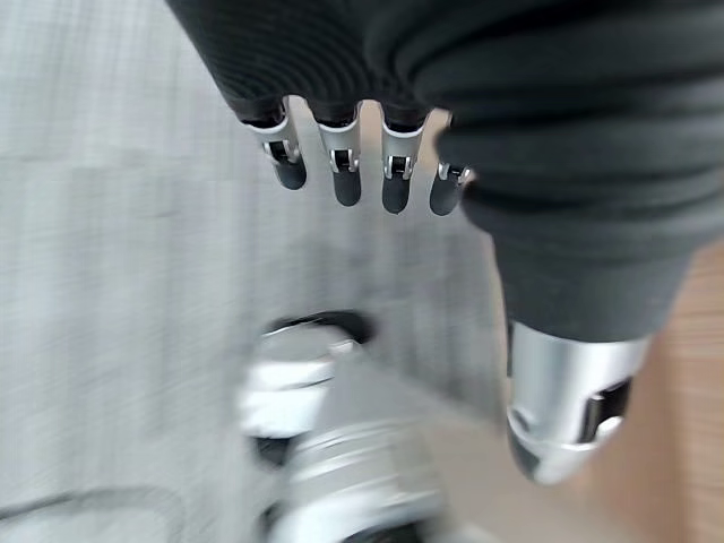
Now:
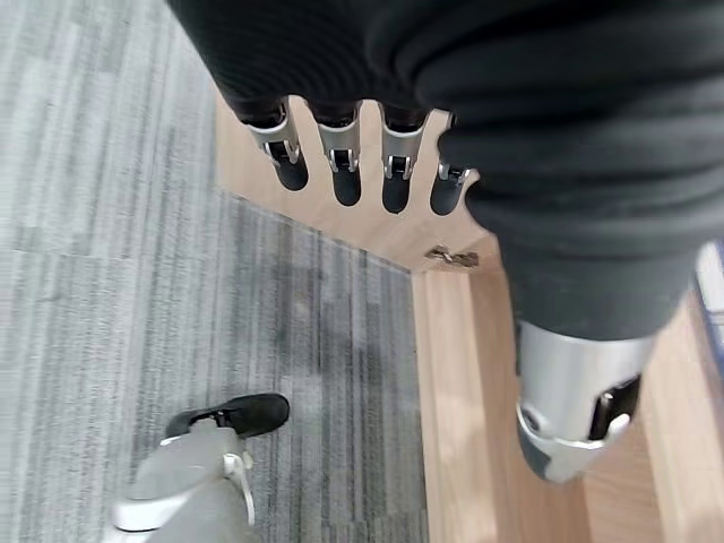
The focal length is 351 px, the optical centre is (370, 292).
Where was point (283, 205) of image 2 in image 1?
hidden
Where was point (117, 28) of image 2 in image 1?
out of view
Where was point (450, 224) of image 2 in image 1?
hidden
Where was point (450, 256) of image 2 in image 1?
hidden
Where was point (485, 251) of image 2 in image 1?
hidden
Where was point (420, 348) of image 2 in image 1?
hidden
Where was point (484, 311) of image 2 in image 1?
hidden
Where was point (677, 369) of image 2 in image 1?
out of view
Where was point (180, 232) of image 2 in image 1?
hidden
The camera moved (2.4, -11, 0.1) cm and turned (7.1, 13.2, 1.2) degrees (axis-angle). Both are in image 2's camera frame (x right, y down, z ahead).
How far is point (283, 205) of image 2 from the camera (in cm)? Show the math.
Match in image 1: hidden, so can't triangulate
Depth ≈ 62.4 cm
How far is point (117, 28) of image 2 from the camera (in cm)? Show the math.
Match in image 1: out of view, so can't triangulate
Depth ≈ 64.9 cm
